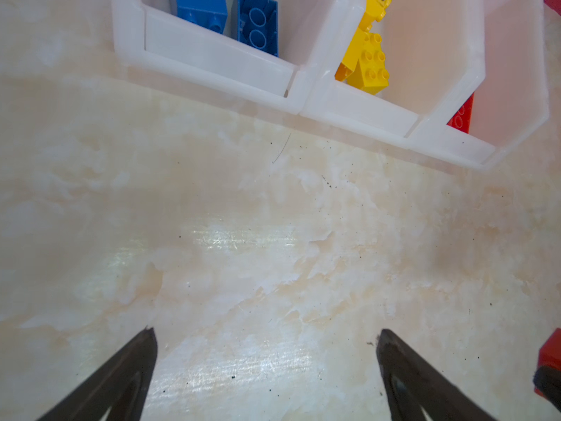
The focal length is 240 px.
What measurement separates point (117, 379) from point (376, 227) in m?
0.226

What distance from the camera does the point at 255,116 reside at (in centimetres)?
19.2

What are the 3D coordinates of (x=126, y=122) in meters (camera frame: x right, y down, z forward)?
(-0.103, -0.055, 0.150)

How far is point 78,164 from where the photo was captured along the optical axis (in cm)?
13.8

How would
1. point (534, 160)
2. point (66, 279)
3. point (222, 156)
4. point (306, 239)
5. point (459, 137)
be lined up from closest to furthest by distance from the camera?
point (66, 279), point (222, 156), point (306, 239), point (459, 137), point (534, 160)

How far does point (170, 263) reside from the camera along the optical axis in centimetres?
15.7

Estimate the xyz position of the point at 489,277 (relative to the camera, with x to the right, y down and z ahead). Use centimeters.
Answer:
(26.6, 8.0, 32.0)

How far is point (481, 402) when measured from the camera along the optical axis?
0.967 ft

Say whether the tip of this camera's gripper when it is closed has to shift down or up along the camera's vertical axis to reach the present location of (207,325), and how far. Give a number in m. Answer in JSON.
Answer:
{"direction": "down", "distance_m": 0.027}

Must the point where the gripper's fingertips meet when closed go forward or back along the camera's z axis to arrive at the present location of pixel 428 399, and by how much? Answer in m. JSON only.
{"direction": "back", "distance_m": 0.025}

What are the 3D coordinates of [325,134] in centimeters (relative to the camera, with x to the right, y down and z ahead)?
(4.2, -6.7, 22.2)

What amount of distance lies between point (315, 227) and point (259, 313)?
81 millimetres

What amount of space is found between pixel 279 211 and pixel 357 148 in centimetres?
10.5

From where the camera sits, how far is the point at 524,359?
341 millimetres

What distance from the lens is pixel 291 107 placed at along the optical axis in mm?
171

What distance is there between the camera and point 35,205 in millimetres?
128

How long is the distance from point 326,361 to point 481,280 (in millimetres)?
239

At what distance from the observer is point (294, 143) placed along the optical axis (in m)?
0.206

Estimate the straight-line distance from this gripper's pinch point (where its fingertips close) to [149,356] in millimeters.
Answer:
45

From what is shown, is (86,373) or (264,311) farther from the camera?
(264,311)

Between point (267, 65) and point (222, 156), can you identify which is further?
point (222, 156)

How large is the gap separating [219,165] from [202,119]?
3.4cm

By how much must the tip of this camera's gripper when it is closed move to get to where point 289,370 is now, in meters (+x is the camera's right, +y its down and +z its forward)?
(0.013, 0.070, 0.096)

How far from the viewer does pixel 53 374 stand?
0.419 ft

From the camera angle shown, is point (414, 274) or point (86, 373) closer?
point (86, 373)

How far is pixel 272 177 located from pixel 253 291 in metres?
0.086

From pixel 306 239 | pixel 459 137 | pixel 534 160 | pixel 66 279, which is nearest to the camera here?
pixel 66 279
